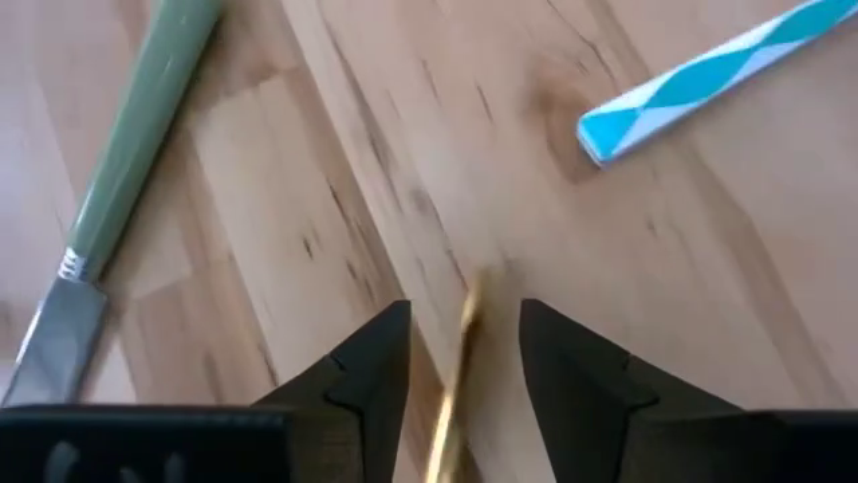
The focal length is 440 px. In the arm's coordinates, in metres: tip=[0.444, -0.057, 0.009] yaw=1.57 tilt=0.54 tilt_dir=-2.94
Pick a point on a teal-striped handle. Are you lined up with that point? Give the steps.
Teal-striped handle: pixel (626, 120)
Where the gripper would land: (473, 322)
Gap right in the picture ≈ 0.041 m
Gap up in the picture ≈ 0.052 m
Picture right, in the arm's axes = (cos(yaw), sin(yaw)) = (cos(1.57), sin(1.57)) = (0.001, 1.000)
Picture up, in the arm's axes = (-sin(yaw), cos(yaw)) = (-1.000, 0.001)
Move = gap right × picture right + gap up × picture up = 0.041 × (0.001, 1.000) + 0.052 × (-1.000, 0.001) = (-0.052, 0.041) m
New position = tip + move = (0.444, -0.057) + (-0.052, 0.041) = (0.392, -0.016) m
Length of the move = √((-0.052)² + 0.041²) = 0.066 m
Lined up (within 0.02 m)? 0.066 ≥ 0.02, so no
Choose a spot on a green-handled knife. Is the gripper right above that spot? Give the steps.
Green-handled knife: pixel (58, 346)
Where the gripper would land: (473, 322)
Gap right in the picture ≈ -0.123 m
Gap up in the picture ≈ -0.008 m
Picture right, in the arm's axes = (cos(yaw), sin(yaw)) = (cos(1.57), sin(1.57)) = (0.001, 1.000)
Picture up, in the arm's axes = (-sin(yaw), cos(yaw)) = (-1.000, 0.001)
Move = gap right × picture right + gap up × picture up = -0.123 × (0.001, 1.000) + (-0.008) × (-1.000, 0.001) = (0.008, -0.123) m
New position = tip + move = (0.444, -0.057) + (0.008, -0.123) = (0.452, -0.180) m
Length of the move = √(0.008² + (-0.123)²) = 0.123 m
Lined up (within 0.02 m)? 0.123 ≥ 0.02, so no
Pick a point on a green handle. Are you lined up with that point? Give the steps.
Green handle: pixel (162, 89)
Where the gripper would land: (473, 322)
Gap right in the picture ≈ -0.093 m
Gap up in the picture ≈ 0.070 m
Picture right, in the arm's axes = (cos(yaw), sin(yaw)) = (cos(1.57), sin(1.57)) = (0.001, 1.000)
Picture up, in the arm's axes = (-sin(yaw), cos(yaw)) = (-1.000, 0.001)
Move = gap right × picture right + gap up × picture up = -0.093 × (0.001, 1.000) + 0.070 × (-1.000, 0.001) = (-0.070, -0.093) m
New position = tip + move = (0.444, -0.057) + (-0.070, -0.093) = (0.374, -0.150) m
Length of the move = √((-0.070)² + (-0.093)²) = 0.116 m
Lined up (within 0.02 m)? 0.116 ≥ 0.02, so no
